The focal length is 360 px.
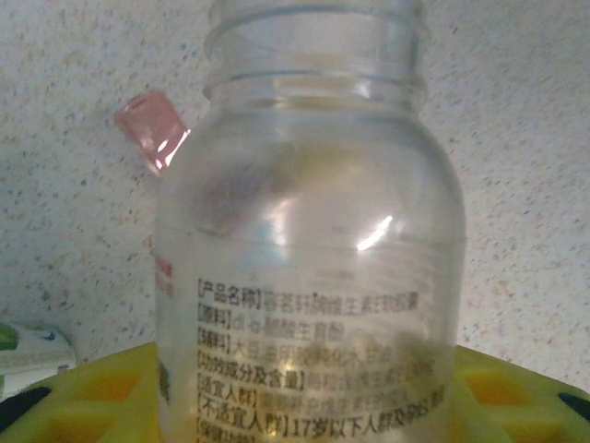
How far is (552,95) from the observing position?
27.4 centimetres

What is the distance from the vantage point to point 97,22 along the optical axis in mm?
233

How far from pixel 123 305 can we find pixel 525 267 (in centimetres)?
23.8

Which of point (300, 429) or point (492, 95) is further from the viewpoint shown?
point (492, 95)

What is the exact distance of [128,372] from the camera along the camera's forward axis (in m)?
0.070

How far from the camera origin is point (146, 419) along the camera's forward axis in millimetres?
56

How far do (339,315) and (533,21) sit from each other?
1.196 feet

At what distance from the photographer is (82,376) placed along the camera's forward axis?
0.067m

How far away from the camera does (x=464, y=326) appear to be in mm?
207

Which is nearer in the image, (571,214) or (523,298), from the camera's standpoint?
(523,298)

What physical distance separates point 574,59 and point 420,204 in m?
0.345

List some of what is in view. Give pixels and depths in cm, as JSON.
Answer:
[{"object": "uncapped pill bottle", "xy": [304, 277], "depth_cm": 4.5}]

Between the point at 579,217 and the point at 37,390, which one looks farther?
the point at 579,217

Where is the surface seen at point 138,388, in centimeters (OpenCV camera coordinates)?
(-2.8, 3.0, 6.4)

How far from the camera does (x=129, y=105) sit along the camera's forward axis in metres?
0.171

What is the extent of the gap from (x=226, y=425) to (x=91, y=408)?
2.8 centimetres

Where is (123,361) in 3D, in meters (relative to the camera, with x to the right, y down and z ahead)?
(-0.035, 0.029, 0.073)

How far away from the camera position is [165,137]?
179mm
